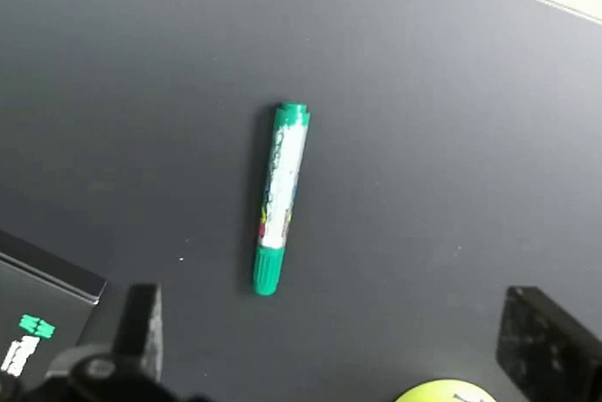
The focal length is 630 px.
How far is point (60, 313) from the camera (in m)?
0.387
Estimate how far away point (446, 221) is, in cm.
39.2
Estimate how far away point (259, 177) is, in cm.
38.8
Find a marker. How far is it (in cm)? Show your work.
Location: (291, 120)
Opposite edges: (259, 293), (295, 103)
Apparent size = sqrt((295 - 259)**2 + (293 - 103)**2) = 193 px
Physical size ~ 11.9 cm
Depth = focal length * physical size / apparent size = 630 * 11.9 / 193 = 38.8 cm
